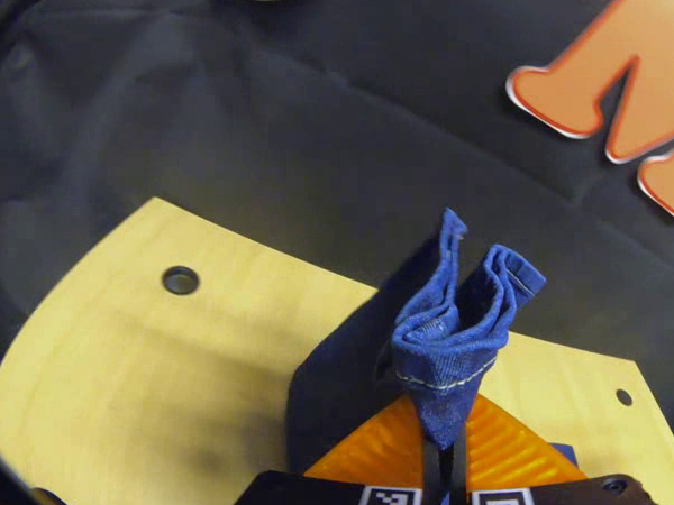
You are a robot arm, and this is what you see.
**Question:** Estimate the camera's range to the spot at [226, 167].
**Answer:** 506 mm.

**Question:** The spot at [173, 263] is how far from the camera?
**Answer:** 530 mm.

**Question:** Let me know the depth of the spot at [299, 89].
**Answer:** 390 mm.

